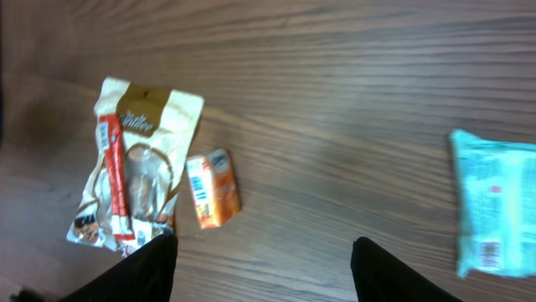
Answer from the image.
Holding the teal packet near (494, 164) still, which way must the gripper be shifted, left or right as the camera sees it, to end up at the teal packet near (494, 164)?
=> right
If pixels are streamed from the bottom row upward, does the teal packet near (494, 164) arrive before the black-striped barcode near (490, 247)?
=> no
Viewing this photo on a small screen that starts at the top and scrolls down, which of the black-striped barcode or the teal packet near (494, 164) comes into view last?
=> the black-striped barcode
